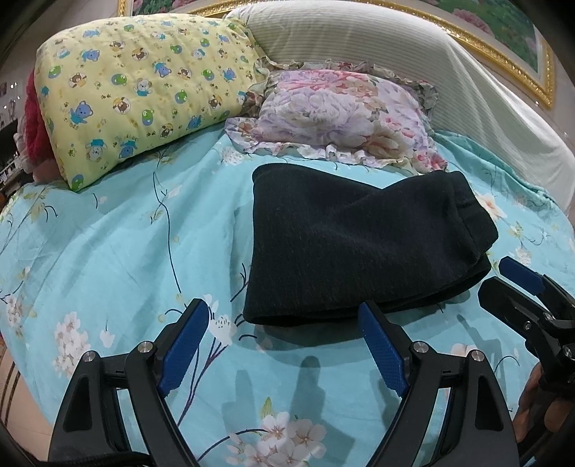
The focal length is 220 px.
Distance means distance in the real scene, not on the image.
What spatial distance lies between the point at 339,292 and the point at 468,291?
19.5cm

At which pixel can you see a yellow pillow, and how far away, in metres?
(143,93), 0.238 metres

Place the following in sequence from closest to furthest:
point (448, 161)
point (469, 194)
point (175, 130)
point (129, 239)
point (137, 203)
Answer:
point (469, 194) → point (129, 239) → point (137, 203) → point (175, 130) → point (448, 161)

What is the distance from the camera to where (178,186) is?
10.14 inches

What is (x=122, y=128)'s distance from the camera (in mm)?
224

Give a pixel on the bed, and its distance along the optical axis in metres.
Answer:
(119, 259), 0.184 metres

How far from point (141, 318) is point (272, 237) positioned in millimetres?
127

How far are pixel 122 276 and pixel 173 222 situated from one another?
8.0 centimetres

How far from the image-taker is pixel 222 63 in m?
0.340

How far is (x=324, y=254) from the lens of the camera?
0.452 ft

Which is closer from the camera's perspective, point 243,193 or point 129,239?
point 129,239

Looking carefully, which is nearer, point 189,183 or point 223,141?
point 189,183

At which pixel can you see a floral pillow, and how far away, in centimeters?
(341, 119), 36.2 centimeters

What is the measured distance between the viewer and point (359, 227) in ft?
0.537

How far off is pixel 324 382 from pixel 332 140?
388 millimetres

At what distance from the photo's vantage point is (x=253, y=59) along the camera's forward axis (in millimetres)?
412

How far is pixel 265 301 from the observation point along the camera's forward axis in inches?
5.22

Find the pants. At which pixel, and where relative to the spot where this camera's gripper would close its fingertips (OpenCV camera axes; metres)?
[359,244], offset (0.052, -0.033, 0.013)

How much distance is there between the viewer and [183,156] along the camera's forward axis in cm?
32.9

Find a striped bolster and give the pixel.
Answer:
(377, 58)

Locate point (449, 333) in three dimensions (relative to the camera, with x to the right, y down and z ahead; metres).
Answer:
(0.158, 0.088, 0.153)

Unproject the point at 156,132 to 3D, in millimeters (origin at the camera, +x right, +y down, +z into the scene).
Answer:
(-202, -175, 284)
